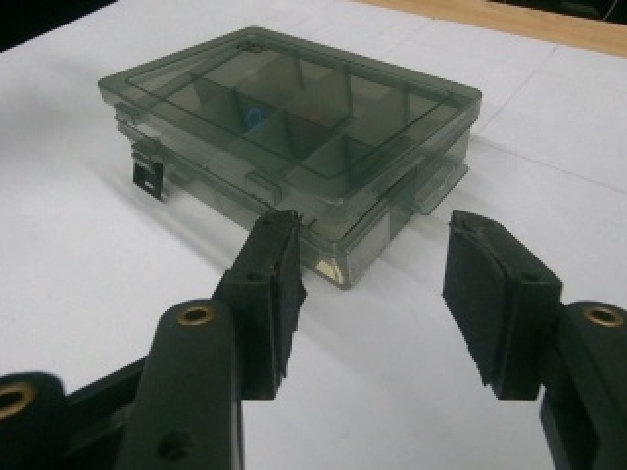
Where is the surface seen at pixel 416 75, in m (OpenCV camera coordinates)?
(0.064, -0.099, 0.259)

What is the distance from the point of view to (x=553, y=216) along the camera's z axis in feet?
0.755

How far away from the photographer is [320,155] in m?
0.231

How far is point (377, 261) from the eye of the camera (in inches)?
9.03

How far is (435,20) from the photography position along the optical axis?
1.322 feet

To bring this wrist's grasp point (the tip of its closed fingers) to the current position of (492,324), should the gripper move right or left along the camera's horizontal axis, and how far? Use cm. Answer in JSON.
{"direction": "right", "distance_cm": 1.8}

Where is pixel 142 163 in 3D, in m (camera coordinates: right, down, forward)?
(-0.108, -0.046, 0.277)

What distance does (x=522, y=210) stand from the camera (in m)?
0.236

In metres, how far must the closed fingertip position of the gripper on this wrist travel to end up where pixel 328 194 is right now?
0.071

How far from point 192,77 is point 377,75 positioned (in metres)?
0.134

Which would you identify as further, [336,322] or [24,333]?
[24,333]

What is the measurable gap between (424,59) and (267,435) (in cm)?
31.6

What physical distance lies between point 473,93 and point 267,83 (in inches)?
5.72

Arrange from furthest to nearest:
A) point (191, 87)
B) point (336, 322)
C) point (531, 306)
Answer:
point (191, 87) > point (336, 322) > point (531, 306)

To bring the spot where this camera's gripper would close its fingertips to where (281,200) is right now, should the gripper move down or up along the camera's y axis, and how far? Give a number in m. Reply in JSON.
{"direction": "up", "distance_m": 0.022}

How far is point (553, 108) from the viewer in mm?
291

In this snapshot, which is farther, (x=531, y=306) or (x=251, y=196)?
(x=251, y=196)

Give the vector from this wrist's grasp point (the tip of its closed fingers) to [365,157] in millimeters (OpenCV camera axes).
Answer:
(8, -42, 84)

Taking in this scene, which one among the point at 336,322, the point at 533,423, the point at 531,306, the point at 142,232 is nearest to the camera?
the point at 531,306

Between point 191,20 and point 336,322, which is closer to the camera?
point 336,322

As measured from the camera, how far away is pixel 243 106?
0.291m

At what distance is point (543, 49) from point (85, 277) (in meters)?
0.379

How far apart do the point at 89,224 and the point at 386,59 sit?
269 millimetres

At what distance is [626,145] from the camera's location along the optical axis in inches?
10.09

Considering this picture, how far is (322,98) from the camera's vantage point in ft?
0.941

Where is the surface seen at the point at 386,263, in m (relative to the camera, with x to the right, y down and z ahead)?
(0.040, 0.015, 0.227)
